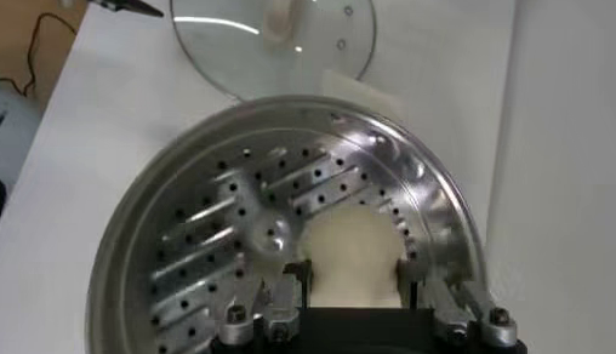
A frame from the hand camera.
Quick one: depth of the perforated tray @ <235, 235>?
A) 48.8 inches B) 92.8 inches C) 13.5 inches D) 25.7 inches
C)

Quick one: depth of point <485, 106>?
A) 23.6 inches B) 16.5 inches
A)

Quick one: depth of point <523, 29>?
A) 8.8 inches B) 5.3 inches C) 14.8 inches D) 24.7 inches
D)

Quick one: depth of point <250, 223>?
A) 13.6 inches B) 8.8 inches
A)

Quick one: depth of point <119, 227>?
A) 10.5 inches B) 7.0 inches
A)

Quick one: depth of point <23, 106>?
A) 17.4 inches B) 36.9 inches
B)

